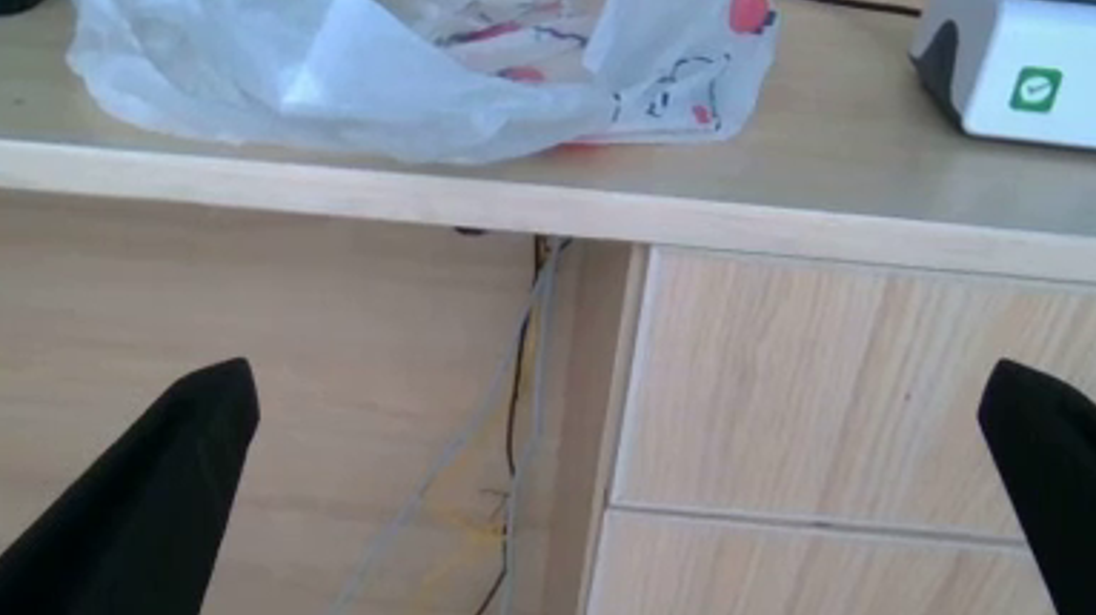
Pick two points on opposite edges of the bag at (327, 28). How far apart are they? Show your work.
Real span ≈ 28.5 cm
Edge pixels: (78, 28), (776, 28)
Apparent span = 776 − 78 = 698 px
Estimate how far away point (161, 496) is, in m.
0.10
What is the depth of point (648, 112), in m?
0.35
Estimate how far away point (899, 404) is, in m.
0.39
